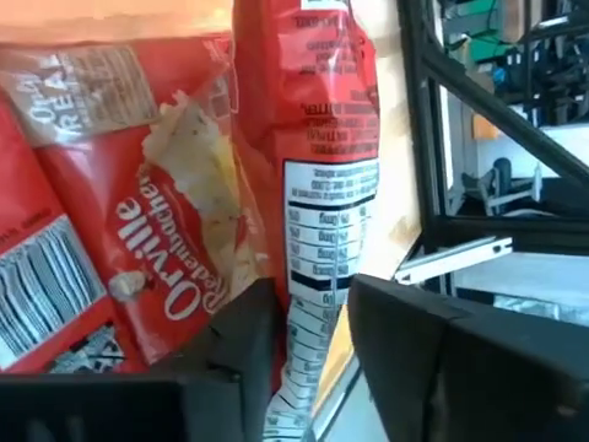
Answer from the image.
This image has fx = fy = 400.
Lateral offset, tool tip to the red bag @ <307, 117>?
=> 0.3 centimeters left
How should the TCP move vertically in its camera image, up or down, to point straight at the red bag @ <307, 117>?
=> up
